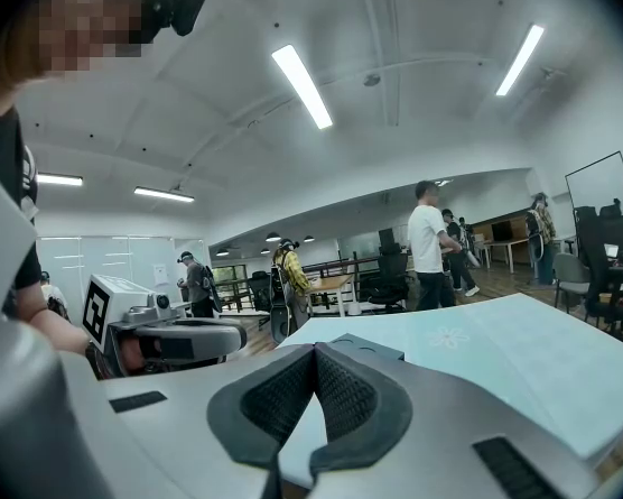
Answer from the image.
From the camera's viewpoint, the closer of the spot at pixel <280, 332> and the spot at pixel <447, 353> is the spot at pixel <447, 353>.
Ranking the spot at pixel <250, 279> and the spot at pixel <341, 319> by depth, the farther comes out as the spot at pixel <250, 279>.
The 3D distance between the spot at pixel <164, 274> and the spot at pixel <384, 264> comes to 4.8 metres.
A string stretched from the spot at pixel <280, 332> to the spot at pixel <341, 319> would measure 1.1 metres.
The estimated depth of the spot at pixel <164, 274> from the camera is 3.4 metres.
Measured from the camera, the spot at pixel <384, 264> is 2.6 metres away.
From the spot at pixel <309, 417> to the spot at pixel <250, 279> it is 3.4 metres.
Measured from the camera, the spot at pixel <309, 417> is 0.3 metres away.
